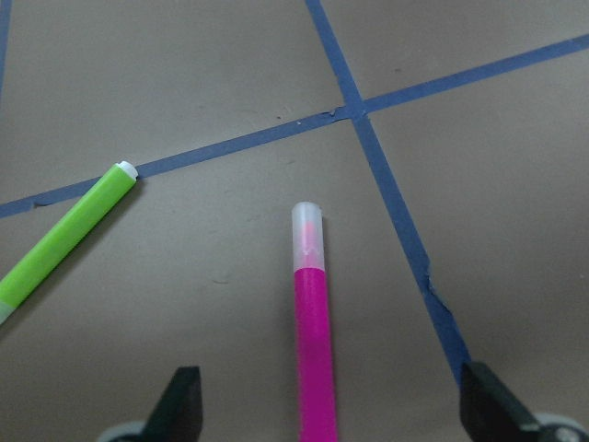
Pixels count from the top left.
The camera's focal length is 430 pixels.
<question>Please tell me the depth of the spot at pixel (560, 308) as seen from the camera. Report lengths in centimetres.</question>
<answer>about 18.9 cm</answer>
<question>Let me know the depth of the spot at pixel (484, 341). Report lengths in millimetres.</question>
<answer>about 188 mm</answer>
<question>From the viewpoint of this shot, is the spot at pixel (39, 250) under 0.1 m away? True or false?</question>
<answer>false</answer>
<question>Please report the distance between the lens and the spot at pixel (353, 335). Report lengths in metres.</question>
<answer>about 0.197 m</answer>
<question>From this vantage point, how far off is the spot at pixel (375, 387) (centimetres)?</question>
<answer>about 18.6 cm</answer>
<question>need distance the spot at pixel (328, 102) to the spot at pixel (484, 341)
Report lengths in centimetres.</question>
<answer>about 15.8 cm</answer>
